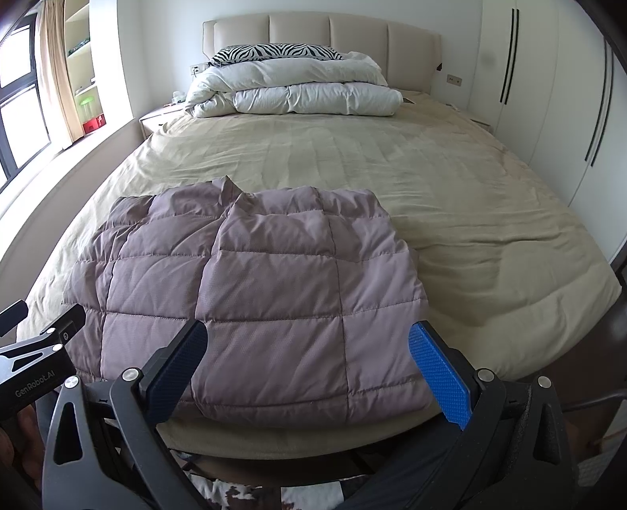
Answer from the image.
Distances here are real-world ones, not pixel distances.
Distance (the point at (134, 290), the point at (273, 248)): 6 in.
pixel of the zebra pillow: (274, 52)
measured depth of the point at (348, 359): 8 in.
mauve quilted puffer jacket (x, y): (267, 291)
